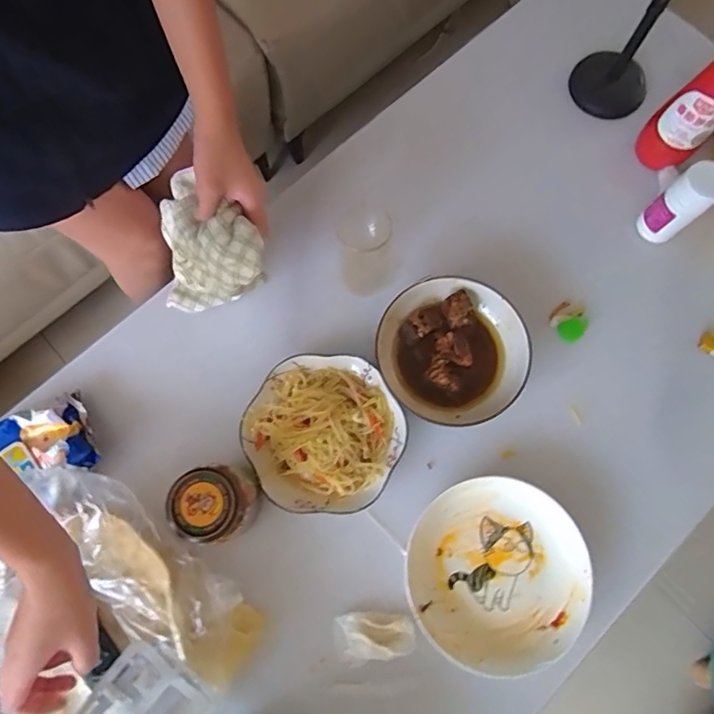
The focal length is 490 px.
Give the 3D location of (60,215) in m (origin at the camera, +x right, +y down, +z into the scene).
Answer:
(-0.318, -0.152, 0.524)

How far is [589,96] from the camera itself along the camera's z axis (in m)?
0.746

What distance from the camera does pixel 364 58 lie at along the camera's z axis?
3.598 feet

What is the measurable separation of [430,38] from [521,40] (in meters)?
0.578

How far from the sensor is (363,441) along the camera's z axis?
1.952 feet

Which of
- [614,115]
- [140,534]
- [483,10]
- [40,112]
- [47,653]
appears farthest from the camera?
[483,10]

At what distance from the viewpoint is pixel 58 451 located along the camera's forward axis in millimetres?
575

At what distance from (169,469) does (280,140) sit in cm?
73.7

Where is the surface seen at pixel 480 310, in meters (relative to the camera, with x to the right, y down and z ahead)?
(0.159, -0.060, 0.628)

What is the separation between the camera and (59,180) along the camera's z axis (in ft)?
1.644

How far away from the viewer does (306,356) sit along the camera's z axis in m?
0.619

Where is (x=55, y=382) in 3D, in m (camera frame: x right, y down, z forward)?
(-0.376, 0.032, 0.607)

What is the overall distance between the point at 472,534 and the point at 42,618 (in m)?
0.433

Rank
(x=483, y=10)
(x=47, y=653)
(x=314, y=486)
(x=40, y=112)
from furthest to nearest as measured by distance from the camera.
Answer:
(x=483, y=10) > (x=314, y=486) > (x=40, y=112) > (x=47, y=653)

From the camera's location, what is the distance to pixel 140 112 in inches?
19.62

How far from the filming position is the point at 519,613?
1.835ft

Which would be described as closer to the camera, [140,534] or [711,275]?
[140,534]

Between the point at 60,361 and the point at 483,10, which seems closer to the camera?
the point at 60,361

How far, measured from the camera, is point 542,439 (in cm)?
61.8

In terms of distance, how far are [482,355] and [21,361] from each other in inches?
38.33

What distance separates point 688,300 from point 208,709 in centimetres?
74.6

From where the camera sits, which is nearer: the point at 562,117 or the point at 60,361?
the point at 562,117

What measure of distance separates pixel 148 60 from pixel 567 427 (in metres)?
0.623
